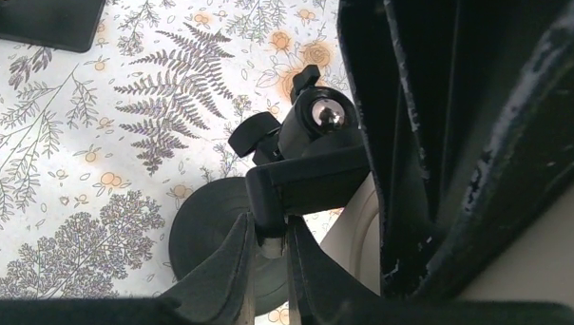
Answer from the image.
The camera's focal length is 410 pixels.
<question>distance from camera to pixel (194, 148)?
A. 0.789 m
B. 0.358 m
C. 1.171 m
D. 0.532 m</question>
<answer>B.</answer>
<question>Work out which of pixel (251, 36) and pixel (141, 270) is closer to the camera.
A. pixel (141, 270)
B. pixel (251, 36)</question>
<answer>A.</answer>
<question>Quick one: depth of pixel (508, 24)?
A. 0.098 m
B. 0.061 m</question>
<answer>B.</answer>
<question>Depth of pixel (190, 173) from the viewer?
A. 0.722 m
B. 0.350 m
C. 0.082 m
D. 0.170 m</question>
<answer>B.</answer>
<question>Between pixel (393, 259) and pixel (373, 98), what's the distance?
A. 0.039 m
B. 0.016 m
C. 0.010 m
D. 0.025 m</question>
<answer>A.</answer>
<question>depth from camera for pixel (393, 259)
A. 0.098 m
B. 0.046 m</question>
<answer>A.</answer>
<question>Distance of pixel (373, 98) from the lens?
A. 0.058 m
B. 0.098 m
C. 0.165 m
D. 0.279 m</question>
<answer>B.</answer>
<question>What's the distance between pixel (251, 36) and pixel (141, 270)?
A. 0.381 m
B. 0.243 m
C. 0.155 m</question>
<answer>B.</answer>
